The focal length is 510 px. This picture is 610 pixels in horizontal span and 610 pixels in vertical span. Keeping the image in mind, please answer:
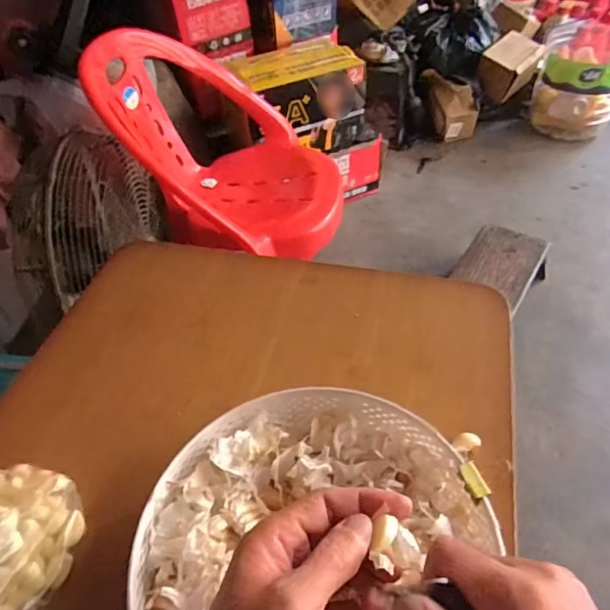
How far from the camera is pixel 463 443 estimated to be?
0.424 metres

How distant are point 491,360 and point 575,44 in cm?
166.8

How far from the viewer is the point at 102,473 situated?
1.439 ft

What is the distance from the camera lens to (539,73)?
1704 mm

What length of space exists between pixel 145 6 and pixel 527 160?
1.218 metres

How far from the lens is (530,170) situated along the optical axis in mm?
1602

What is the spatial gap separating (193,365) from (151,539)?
0.606ft

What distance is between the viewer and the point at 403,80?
1577 millimetres

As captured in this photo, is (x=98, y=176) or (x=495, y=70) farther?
(x=495, y=70)

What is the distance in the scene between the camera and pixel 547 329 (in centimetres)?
108.0

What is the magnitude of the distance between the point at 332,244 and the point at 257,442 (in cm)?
100.4

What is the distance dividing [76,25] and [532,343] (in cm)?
110.5

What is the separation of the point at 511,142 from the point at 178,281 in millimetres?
1545

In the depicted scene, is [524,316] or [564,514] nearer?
[564,514]

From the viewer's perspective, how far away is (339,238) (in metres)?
1.379

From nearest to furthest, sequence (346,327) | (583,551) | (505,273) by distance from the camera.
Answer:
(346,327)
(583,551)
(505,273)

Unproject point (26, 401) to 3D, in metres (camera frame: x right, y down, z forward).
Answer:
(-0.267, 0.093, 0.488)

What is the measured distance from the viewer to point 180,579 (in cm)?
33.8

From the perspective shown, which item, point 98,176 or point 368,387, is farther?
point 98,176

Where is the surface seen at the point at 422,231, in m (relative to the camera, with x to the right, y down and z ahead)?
(0.320, -0.199, 1.389)

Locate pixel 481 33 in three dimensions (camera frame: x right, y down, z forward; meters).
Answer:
(0.566, -0.873, 1.638)

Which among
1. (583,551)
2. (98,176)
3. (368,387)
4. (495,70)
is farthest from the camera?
(495,70)

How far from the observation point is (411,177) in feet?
5.217
